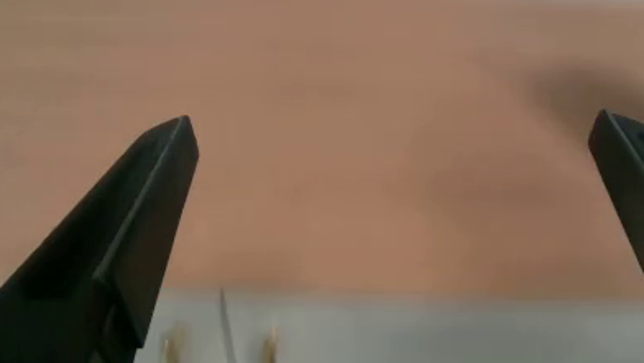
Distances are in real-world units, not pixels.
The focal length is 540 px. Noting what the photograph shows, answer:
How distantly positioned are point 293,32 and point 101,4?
25.5 cm

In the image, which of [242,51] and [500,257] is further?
[242,51]

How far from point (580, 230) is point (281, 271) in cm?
24.2

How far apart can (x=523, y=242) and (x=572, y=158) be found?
12.9 centimetres

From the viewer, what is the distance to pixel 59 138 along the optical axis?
49.3 centimetres

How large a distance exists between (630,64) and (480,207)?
35.3 centimetres

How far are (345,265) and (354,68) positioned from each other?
27.8 cm

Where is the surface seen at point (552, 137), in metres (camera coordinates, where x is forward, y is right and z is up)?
(0.512, 0.227, 0.044)

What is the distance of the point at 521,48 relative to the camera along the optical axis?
2.124 ft

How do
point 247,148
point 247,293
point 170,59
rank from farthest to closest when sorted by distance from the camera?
point 170,59 → point 247,148 → point 247,293

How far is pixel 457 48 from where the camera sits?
640mm

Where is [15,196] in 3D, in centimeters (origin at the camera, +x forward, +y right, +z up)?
(44.0, -24.3, -1.1)

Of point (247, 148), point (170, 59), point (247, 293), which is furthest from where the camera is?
point (170, 59)

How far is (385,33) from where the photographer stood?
2.173 feet

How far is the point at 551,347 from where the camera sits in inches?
17.21

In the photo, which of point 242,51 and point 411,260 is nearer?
point 411,260

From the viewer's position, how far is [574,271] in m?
0.392

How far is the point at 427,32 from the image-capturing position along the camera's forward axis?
671 mm

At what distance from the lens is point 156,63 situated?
59.2 centimetres

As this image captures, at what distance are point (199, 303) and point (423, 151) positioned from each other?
0.782ft

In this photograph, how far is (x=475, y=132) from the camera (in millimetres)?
515

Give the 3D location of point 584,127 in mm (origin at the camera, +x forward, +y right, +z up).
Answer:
(512, 259, 54)

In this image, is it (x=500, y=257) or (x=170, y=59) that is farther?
(x=170, y=59)
